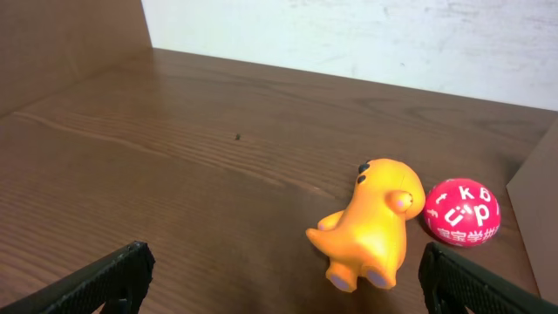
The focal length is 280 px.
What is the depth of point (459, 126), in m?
0.456
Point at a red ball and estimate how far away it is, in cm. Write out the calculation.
Position in the image: (462, 208)
Opposite edges: (462, 179), (462, 245)
Size in pixels = 245 - 179 = 66 px
True size ≈ 6.0 cm
Distance from the camera = focal length · true size / size in pixels = 280 · 6.0 / 66 = 25.5 cm
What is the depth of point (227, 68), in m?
0.608
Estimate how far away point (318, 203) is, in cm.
31.6
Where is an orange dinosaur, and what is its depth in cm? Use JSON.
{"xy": [359, 236], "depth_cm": 21.0}
